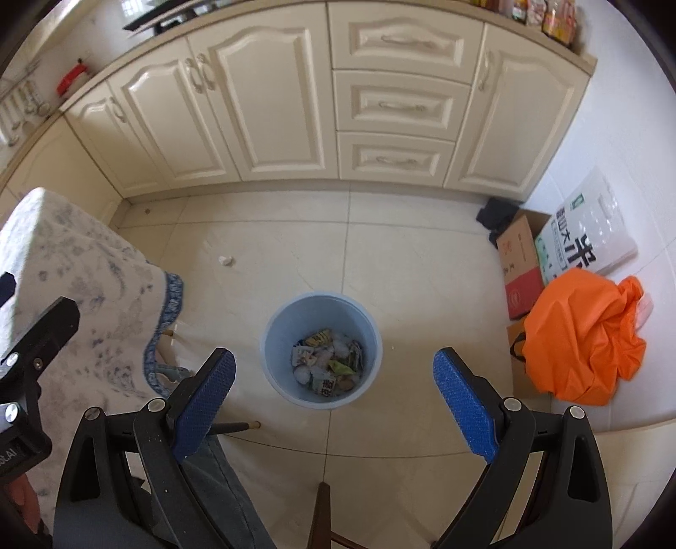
**Question:** Between the spot at pixel column 437, row 441 and the spot at pixel column 494, row 240, how much farther out is the latter?
A) 10.2 inches B) 1.0 inches C) 4.7 inches D) 2.2 inches
**Answer:** A

**Question:** distance the spot at pixel column 472, row 155 and the floor at column 423, row 262
A) 7.1 inches B) 10.8 inches C) 4.6 inches D) 16.6 inches
**Answer:** D

**Question:** What depth would a depth sensor at the camera report for the floor at column 423, row 262?
A) 33.6 inches B) 51.0 inches
**Answer:** A

**Question:** From where this photo was taken, how far away is the spot at pixel column 121, row 364?
A) 18.8 inches B) 9.0 inches C) 39.4 inches
**Answer:** B

